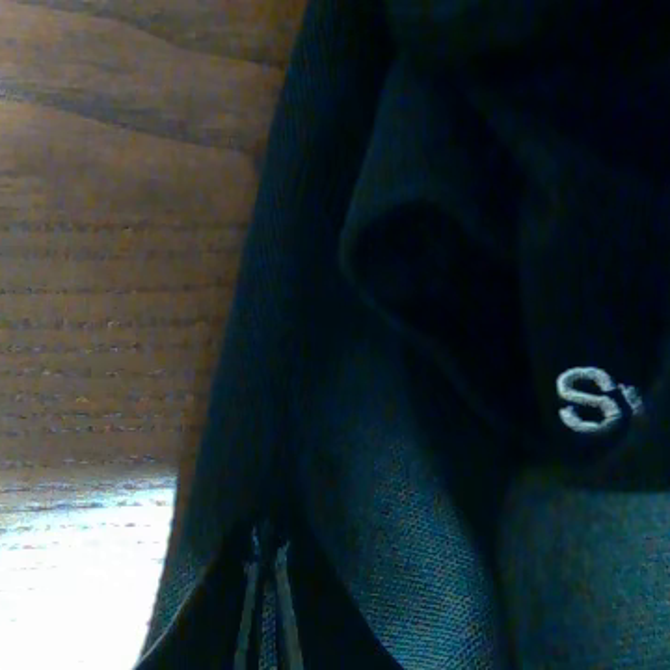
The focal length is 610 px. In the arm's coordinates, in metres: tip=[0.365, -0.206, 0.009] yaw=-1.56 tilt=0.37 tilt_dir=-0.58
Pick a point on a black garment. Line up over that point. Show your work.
Black garment: pixel (549, 216)
Going straight down, the gripper lands at: (236, 506)
Offset right in the image ≈ 0.057 m
Offset up in the image ≈ 0.053 m
Image right, in the arm's axes = (cos(yaw), sin(yaw)) = (cos(-1.56), sin(-1.56)) = (0.011, -1.000)
Image up, in the arm's axes = (-sin(yaw), cos(yaw)) = (1.000, 0.011)
Move = offset right × image right + offset up × image up = 0.057 × (0.011, -1.000) + 0.053 × (1.000, 0.011) = (0.054, -0.056) m
Goal = tip + move = (0.365, -0.206) + (0.054, -0.056) = (0.419, -0.262) m
Distance to move = √(0.054² + (-0.056)²) = 0.078 m
Lined up already (within 0.02 m)? 0.078 ≥ 0.02, so no
